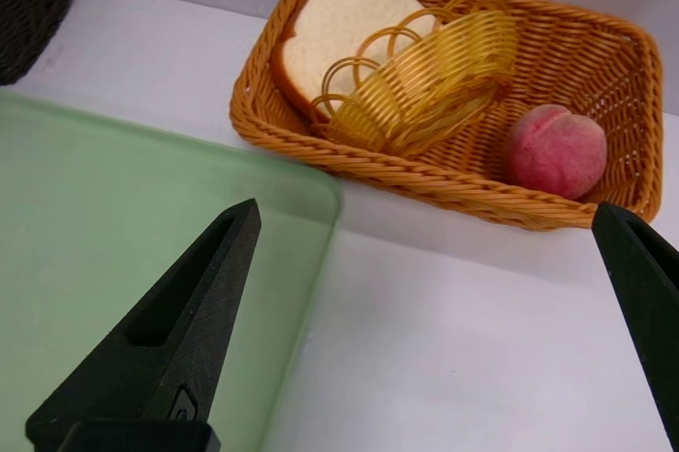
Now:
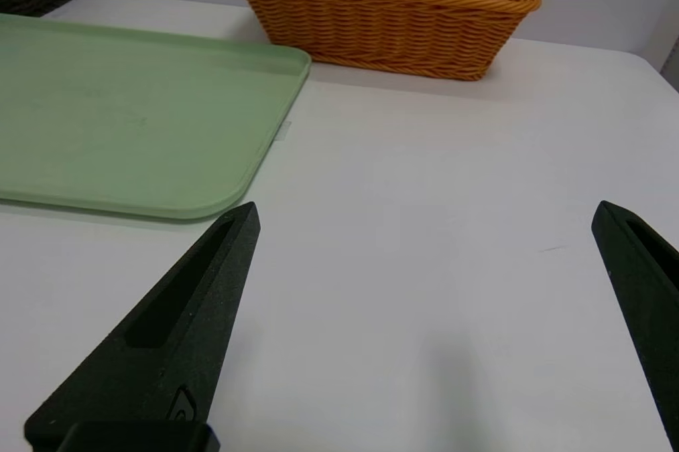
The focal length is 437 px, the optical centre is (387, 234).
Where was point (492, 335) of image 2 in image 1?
out of view
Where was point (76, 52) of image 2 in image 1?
[80, 173]
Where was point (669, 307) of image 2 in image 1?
on the gripper
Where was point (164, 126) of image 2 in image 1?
hidden
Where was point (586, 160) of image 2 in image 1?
[634, 425]
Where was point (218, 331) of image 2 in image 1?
on the gripper
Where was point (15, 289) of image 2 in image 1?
out of view
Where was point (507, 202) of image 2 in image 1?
out of view
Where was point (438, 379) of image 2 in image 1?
out of view
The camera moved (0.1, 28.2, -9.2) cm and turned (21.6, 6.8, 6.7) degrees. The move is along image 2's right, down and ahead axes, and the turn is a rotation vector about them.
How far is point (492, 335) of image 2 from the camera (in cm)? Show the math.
Match in image 1: out of view, so can't triangulate
Estimated depth ≈ 21.4 cm
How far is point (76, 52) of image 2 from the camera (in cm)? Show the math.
Match in image 1: (80, 173)
Lens distortion: small
Corrected for the turn = (80, 173) rotated by (-21.6, -6.8, -6.7) degrees = (-14, 388)
Shift in y = 388 - 52 = 336 px
Pixels from centre = 388 - 234 = 154 px
Depth = (focal length · move down - pixels from centre · move ahead) / shift = (437 · 28.2 - 154 · (-9.2)) / 336 = (12323.4 - (-1416.8)) / 336 = 13740.2 / 336 = 40.9 cm
